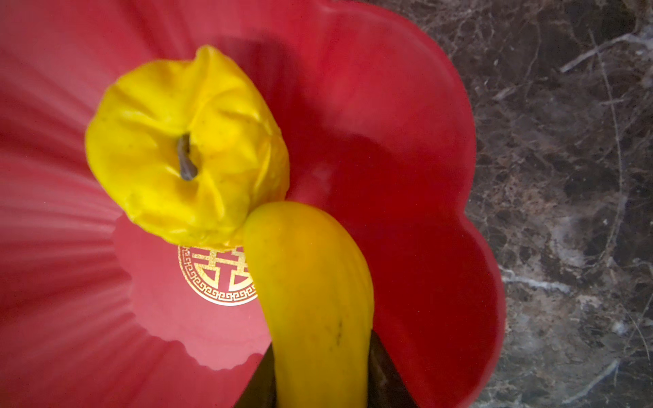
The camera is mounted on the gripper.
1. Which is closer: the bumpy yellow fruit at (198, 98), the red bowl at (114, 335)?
the bumpy yellow fruit
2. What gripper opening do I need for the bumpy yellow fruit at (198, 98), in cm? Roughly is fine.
Just about 6 cm.
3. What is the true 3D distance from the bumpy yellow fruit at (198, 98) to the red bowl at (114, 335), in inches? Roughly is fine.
5 in
